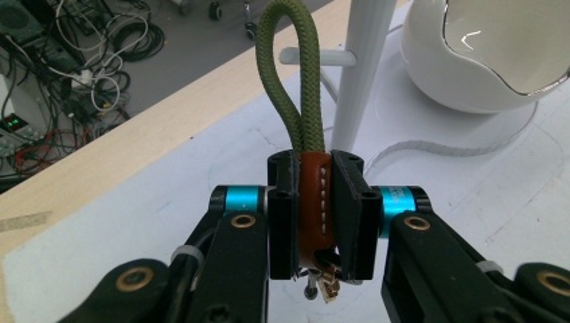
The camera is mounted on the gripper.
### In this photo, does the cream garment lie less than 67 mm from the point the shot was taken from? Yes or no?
I'd need a view that shows the cream garment, and this one doesn't.

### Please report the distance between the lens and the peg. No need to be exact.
140 mm

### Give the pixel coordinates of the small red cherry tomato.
I can't spot any small red cherry tomato.

